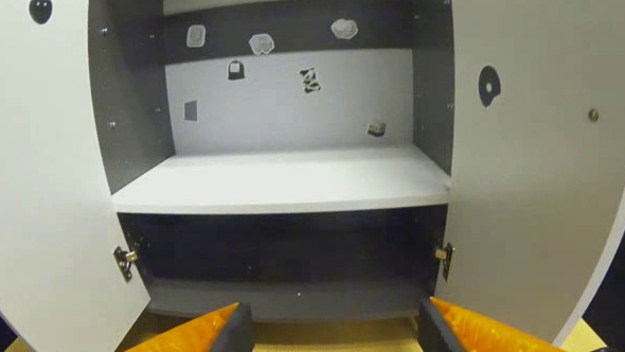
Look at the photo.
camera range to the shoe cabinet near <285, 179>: 468 mm
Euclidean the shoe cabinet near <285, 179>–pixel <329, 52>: 286 mm
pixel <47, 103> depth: 290 mm
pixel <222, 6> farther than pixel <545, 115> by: 352 mm
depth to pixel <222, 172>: 517 mm
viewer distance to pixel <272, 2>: 541 mm
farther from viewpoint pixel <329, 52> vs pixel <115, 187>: pixel <329, 52>
